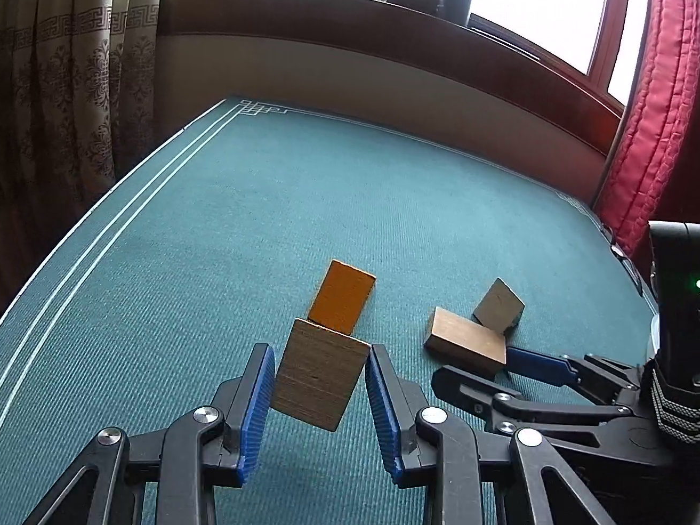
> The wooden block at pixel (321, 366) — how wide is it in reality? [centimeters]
2.9 centimetres
